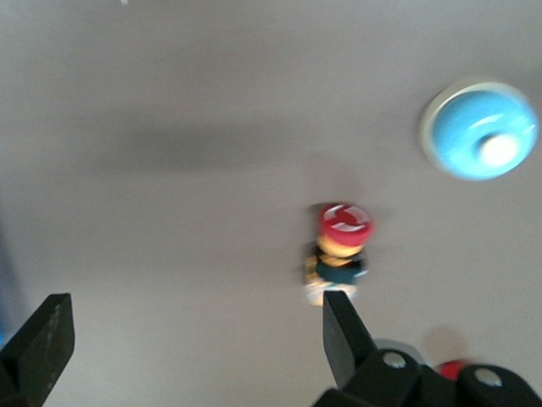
> Should the jaws be shifted right to match up with the blue bell at <479, 129>? (yes/no)
Yes
> In image space from the wrist cam, does the gripper go up or down toward the blue bell at <479, 129>? Tell me briefly.
Up.
> Along the tool's pointing axis, how far past the tip is the blue bell at <479, 129>? Tell me briefly.
The blue bell at <479, 129>: 3.9 inches.
